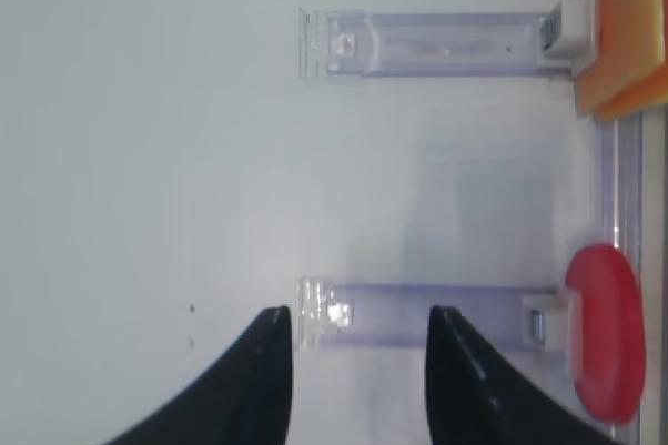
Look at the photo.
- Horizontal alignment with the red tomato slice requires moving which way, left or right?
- right
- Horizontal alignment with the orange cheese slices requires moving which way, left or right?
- right
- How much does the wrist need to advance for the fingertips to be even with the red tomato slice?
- 10.3cm
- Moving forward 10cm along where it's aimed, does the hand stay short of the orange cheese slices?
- yes
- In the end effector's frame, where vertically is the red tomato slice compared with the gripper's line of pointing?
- down: 7.3cm
